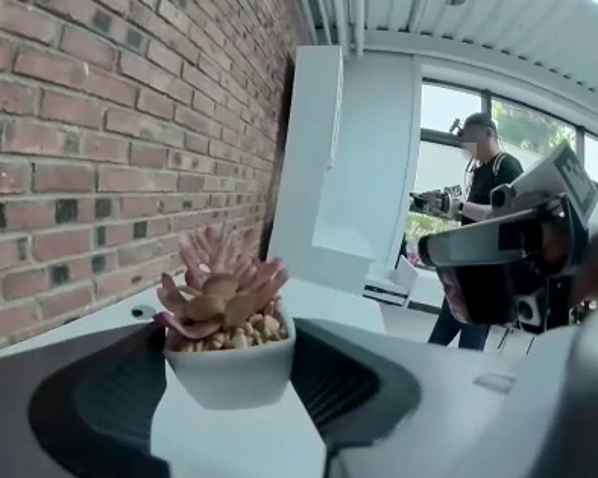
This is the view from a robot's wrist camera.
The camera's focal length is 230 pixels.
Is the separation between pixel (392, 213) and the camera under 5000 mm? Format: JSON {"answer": true}
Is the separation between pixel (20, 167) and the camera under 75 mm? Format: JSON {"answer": false}
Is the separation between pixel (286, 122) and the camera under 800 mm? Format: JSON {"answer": false}
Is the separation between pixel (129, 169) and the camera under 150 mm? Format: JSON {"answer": false}
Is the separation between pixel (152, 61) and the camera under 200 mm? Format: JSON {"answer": false}
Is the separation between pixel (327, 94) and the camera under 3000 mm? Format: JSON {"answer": true}
